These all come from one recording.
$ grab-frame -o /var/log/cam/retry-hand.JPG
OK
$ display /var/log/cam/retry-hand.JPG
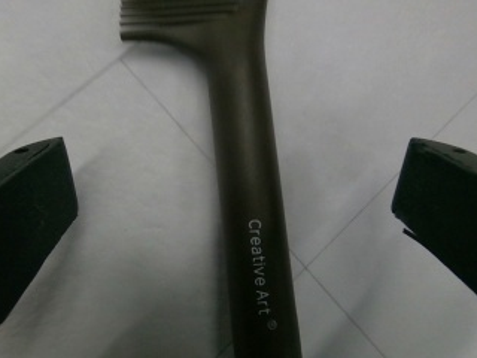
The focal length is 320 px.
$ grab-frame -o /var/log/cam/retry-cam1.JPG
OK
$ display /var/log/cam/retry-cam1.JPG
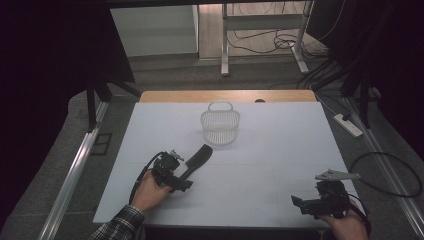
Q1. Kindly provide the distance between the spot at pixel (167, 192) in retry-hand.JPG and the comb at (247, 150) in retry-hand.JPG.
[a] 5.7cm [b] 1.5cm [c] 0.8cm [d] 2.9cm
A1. d

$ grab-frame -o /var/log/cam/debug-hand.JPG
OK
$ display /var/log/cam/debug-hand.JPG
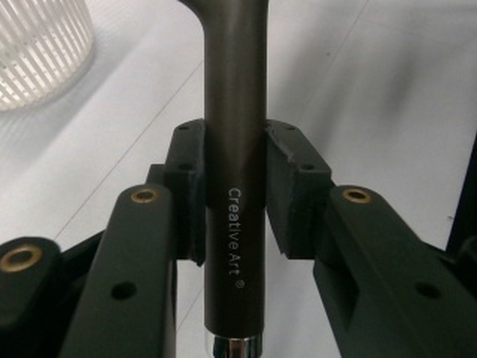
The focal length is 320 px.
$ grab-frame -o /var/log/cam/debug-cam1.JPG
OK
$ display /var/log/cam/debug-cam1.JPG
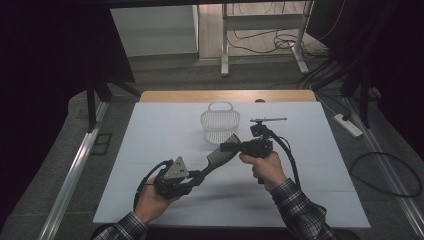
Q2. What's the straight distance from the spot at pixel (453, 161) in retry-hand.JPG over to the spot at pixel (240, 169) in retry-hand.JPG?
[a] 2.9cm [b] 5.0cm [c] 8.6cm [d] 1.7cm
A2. b

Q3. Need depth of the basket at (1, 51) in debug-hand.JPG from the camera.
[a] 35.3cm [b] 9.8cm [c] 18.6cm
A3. c

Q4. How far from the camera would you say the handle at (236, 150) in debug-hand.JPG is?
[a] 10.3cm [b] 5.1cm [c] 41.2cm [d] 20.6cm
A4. a

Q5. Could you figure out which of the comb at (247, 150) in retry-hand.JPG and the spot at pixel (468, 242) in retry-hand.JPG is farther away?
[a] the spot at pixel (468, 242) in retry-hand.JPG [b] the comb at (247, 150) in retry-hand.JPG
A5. b

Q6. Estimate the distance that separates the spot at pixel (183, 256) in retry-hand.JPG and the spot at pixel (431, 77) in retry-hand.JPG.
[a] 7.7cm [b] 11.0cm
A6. b

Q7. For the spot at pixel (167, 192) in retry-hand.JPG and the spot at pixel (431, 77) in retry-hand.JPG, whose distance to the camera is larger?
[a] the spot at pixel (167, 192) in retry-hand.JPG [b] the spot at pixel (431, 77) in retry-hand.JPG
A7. b

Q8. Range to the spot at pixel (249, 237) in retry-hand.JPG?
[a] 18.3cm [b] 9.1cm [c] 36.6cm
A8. b

